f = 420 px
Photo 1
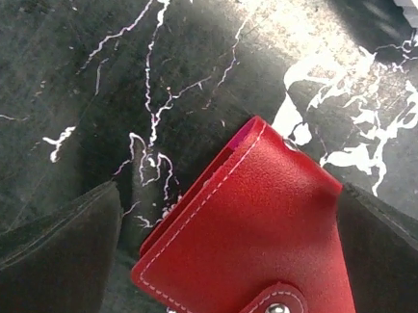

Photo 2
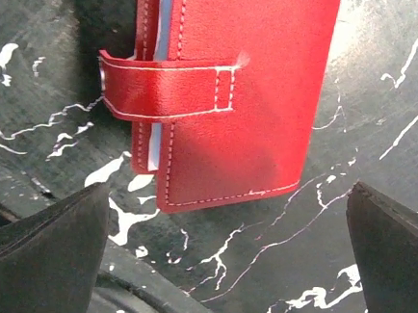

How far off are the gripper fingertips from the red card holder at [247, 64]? 4.7 cm
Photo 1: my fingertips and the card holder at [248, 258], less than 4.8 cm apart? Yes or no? Yes
